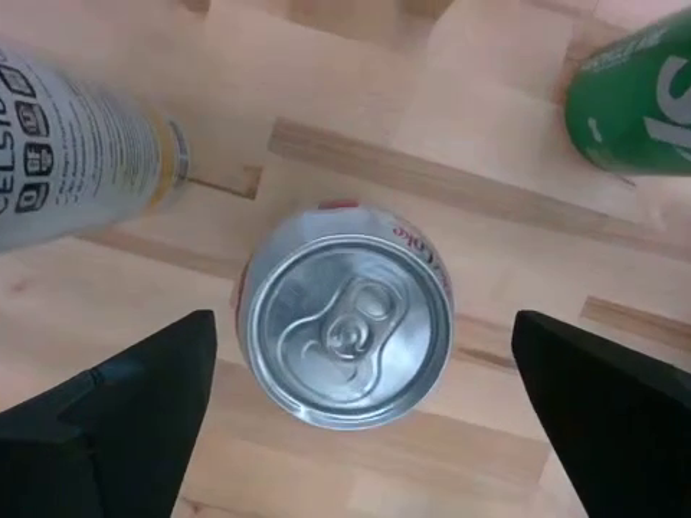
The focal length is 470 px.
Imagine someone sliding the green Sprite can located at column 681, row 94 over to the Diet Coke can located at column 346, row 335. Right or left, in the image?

left

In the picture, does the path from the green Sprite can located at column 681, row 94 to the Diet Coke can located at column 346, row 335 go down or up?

down

